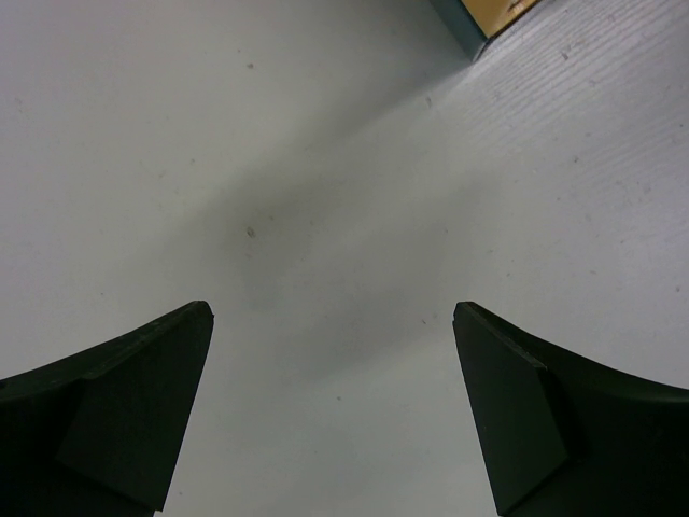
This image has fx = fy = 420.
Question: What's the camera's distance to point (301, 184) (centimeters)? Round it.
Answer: The camera is 25 cm from point (301, 184).

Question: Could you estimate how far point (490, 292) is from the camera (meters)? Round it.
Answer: Point (490, 292) sits about 0.25 m away.

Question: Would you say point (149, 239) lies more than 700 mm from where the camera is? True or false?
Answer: False.

